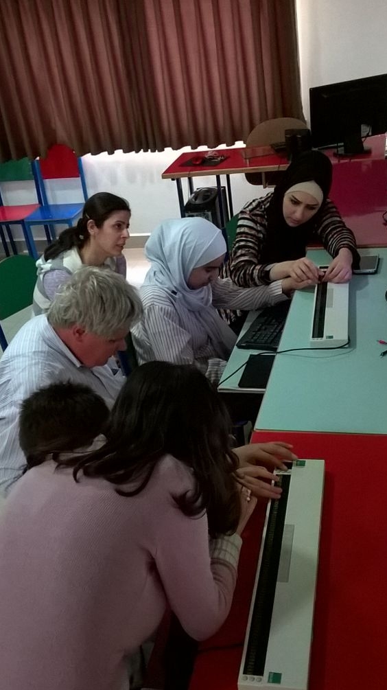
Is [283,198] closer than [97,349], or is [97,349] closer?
[97,349]

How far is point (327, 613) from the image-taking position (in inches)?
39.9

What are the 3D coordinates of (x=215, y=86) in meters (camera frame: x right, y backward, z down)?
(0.15, -4.32, -1.80)

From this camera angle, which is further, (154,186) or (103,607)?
(154,186)

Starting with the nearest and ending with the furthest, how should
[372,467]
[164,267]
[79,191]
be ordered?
[372,467] → [164,267] → [79,191]

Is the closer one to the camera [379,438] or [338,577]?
[338,577]

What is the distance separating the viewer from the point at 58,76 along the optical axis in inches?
178

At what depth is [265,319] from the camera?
87.3 inches

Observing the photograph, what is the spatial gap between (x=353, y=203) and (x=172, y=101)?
1.98 metres

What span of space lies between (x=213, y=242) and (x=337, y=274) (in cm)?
49

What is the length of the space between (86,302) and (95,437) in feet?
1.55

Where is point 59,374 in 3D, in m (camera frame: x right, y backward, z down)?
(-0.35, -1.61, 0.08)

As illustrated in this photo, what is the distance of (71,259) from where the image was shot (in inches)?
97.6

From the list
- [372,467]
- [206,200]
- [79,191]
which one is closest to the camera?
[372,467]

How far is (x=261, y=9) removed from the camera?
408 cm

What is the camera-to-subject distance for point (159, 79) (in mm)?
4394

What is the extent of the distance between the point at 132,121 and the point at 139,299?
10.8ft

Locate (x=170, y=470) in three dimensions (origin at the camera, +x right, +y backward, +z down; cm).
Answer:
(-4, -96, 19)

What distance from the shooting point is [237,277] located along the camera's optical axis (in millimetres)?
2407

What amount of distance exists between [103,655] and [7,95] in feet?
15.2

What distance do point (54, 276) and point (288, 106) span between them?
106 inches

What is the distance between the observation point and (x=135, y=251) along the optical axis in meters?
5.10

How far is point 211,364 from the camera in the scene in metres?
2.17
